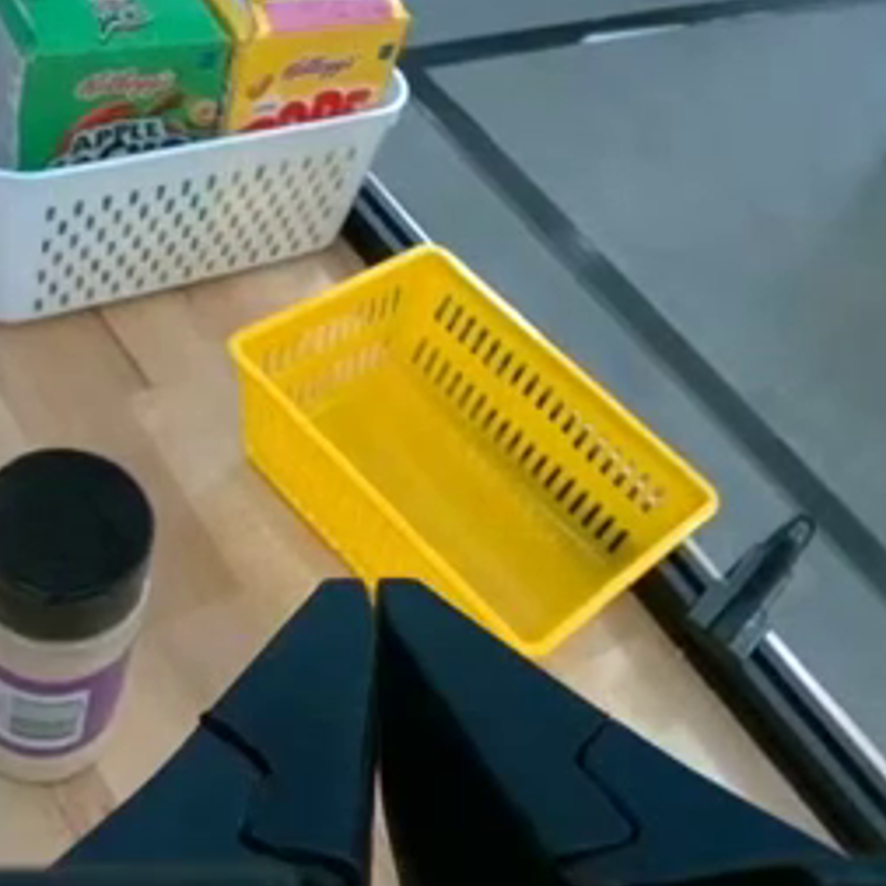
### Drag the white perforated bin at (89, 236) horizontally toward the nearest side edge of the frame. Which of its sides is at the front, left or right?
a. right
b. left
b. left

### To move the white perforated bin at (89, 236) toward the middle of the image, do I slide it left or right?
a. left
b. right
b. right

